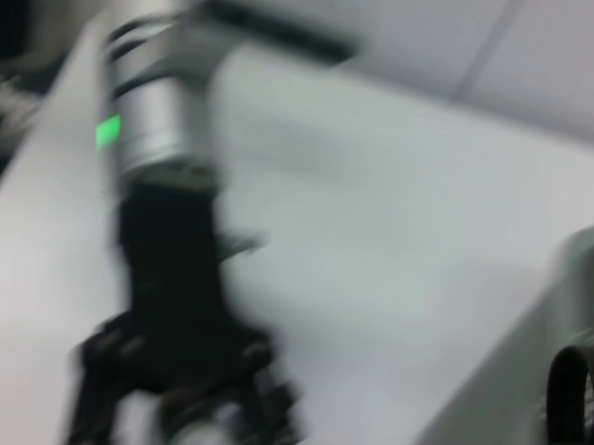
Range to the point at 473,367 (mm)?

540 millimetres

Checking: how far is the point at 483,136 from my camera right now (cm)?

73.0 centimetres

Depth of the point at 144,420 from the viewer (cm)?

44.3 centimetres

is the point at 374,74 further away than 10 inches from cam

yep

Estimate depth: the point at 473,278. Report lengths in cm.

60.0 centimetres

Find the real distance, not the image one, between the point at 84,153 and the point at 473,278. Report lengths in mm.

329 millimetres

